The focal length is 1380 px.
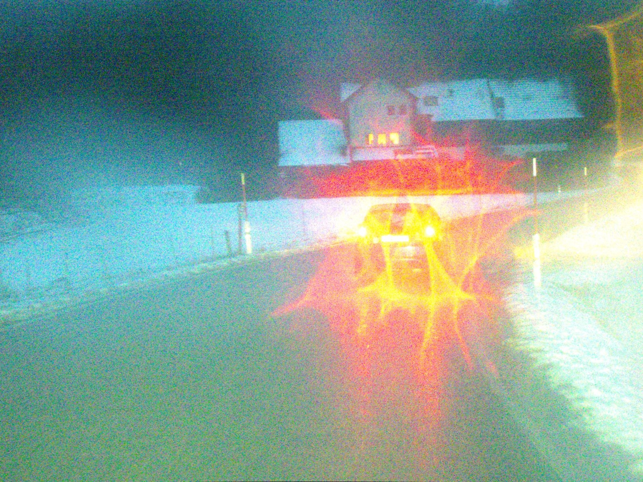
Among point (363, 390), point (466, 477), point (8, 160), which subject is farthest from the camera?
point (8, 160)

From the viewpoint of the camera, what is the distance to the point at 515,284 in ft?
79.1

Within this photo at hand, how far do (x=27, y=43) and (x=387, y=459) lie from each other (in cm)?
3121

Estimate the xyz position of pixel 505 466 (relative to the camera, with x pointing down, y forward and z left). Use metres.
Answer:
(1.38, 8.51, -1.13)

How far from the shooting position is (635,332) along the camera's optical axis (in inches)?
757

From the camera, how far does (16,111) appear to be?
115 ft

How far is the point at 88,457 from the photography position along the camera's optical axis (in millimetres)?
8545

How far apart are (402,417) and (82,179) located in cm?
2604

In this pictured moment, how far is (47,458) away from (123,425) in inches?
52.2

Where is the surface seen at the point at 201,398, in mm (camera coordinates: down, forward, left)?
(1278, 11260, 980)

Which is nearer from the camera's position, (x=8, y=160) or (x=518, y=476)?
(x=518, y=476)

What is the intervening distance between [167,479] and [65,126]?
3037 centimetres

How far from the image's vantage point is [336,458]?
8756 millimetres

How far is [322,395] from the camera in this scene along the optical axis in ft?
37.7

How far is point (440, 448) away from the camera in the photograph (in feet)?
30.1

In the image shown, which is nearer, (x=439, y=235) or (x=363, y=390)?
(x=363, y=390)

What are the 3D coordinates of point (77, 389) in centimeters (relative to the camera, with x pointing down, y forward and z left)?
(125, 1168, 207)

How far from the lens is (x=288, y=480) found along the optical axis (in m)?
7.98

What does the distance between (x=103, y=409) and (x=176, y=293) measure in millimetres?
12883

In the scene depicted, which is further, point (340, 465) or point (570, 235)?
point (570, 235)

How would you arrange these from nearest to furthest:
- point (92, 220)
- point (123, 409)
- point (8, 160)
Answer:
1. point (123, 409)
2. point (8, 160)
3. point (92, 220)

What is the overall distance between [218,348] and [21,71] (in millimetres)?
24821

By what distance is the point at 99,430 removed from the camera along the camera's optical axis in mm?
9521
